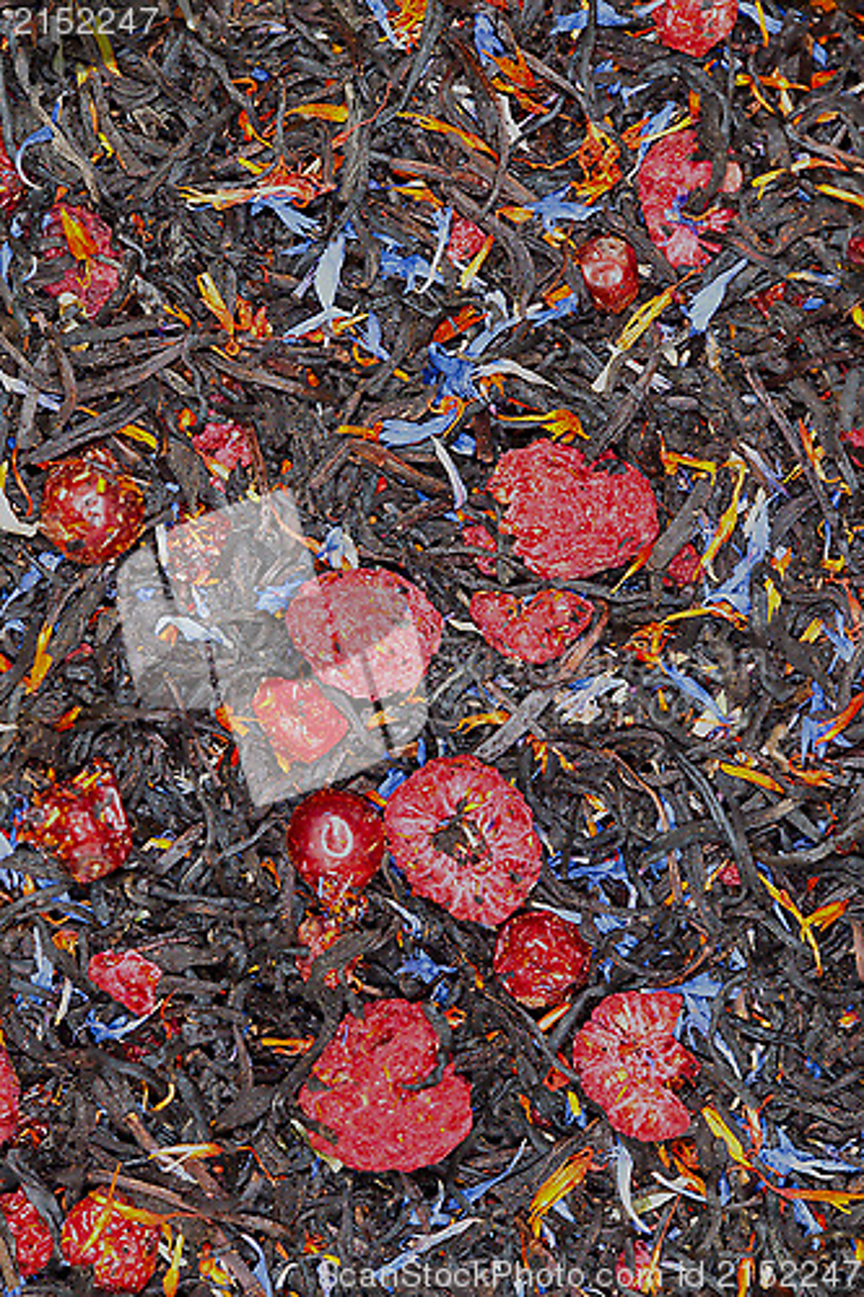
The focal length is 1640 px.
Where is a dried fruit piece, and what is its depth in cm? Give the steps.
Location: (387, 1093)
Edge pixels: (364, 1007), (408, 1168)
Size in the image = sqrt((408 - 364)**2 + (1168 - 1007)**2) = 167 px
Real size ~ 1.5 cm
Depth = focal length * real size / size in the image = 1640 * 1.5 / 167 = 14.7 cm
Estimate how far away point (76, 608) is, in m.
0.15
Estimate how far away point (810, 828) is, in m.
0.15
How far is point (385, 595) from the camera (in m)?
0.15
